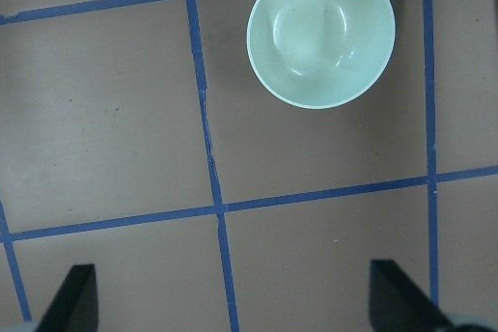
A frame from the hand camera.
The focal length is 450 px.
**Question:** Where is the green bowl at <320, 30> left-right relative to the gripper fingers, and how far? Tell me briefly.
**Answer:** From here, 11 cm right.

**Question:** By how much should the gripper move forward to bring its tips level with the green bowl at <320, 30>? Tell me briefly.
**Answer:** 31 cm ahead.

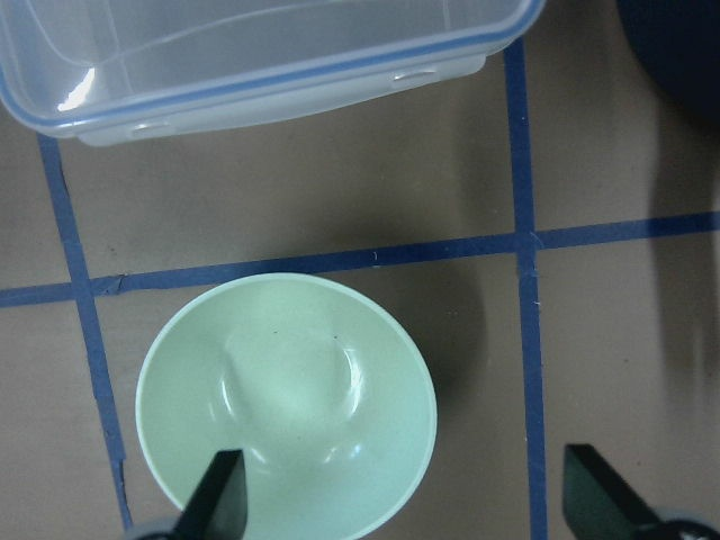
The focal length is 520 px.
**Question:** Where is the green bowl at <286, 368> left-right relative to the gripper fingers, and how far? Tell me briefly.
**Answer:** From here, 5 cm left.

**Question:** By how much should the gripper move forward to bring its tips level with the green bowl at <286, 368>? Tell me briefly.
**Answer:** 12 cm ahead.

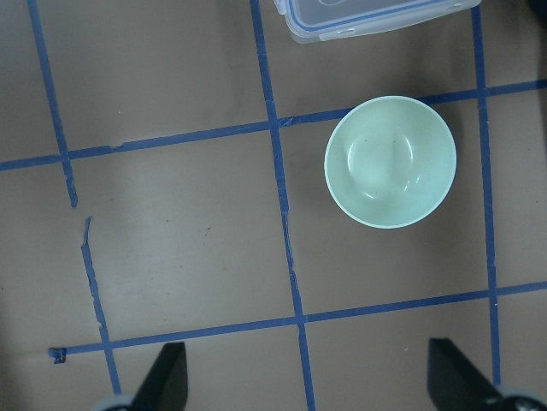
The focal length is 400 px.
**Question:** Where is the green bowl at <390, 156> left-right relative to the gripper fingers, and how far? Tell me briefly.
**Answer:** From here, 12 cm right.

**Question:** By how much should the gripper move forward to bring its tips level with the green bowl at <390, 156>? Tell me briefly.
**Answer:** 31 cm ahead.

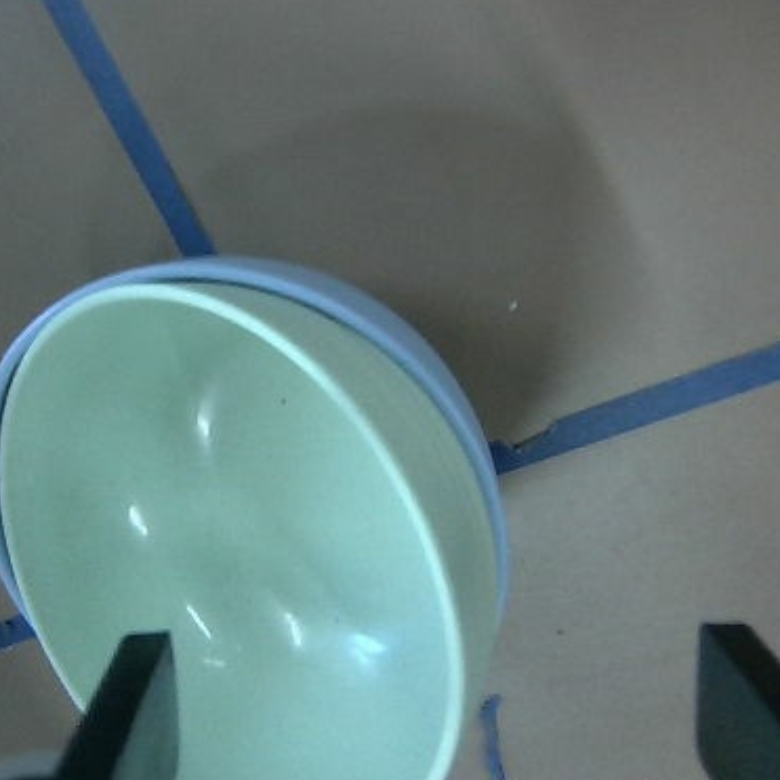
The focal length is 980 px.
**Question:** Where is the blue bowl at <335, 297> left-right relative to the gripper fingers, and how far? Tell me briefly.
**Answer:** From here, 2 cm left.

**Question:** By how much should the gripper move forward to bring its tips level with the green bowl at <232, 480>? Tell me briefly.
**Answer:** 12 cm ahead.

